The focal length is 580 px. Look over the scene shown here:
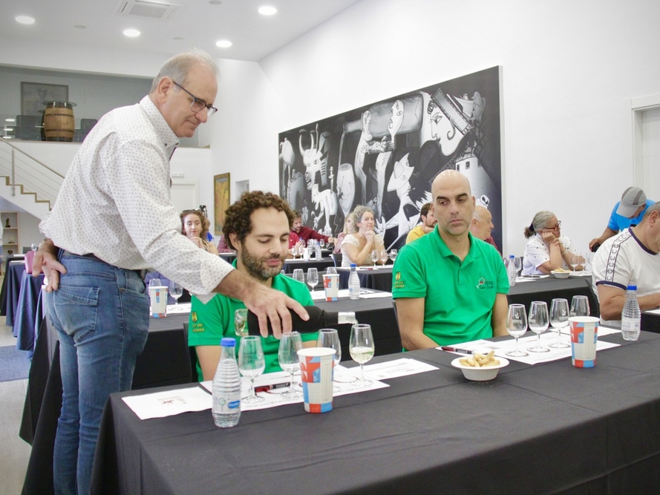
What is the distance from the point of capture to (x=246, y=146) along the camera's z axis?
1197 cm

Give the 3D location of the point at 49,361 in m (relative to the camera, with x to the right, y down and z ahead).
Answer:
(-1.33, 0.54, 2.80)

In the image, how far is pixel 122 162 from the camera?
163cm

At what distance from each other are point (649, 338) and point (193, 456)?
1793mm

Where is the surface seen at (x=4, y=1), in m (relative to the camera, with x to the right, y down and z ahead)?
(-4.80, -3.64, 8.71)

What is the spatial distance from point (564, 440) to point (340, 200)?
307 inches

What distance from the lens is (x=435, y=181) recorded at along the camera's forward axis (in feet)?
8.23

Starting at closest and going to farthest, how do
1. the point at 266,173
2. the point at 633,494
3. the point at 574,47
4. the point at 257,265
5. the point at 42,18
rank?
the point at 633,494
the point at 257,265
the point at 574,47
the point at 42,18
the point at 266,173

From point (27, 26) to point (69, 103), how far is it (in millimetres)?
2523

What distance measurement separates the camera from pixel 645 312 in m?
2.75

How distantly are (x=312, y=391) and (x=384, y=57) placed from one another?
7.27m

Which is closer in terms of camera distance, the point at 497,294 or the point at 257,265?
the point at 257,265

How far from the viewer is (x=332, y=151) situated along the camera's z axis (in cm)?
904

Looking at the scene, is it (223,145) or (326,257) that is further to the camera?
(223,145)

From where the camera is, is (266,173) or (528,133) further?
(266,173)

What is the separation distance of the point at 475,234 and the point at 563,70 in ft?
7.34

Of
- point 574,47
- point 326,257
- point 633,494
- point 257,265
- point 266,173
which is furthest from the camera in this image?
point 266,173

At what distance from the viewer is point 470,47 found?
655 centimetres

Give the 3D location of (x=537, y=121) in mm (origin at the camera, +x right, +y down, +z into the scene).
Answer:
(2120, -1292, 5900)

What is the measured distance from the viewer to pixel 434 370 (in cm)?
172

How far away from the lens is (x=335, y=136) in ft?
29.3

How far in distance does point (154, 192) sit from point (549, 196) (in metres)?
5.00

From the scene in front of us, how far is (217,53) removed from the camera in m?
10.8
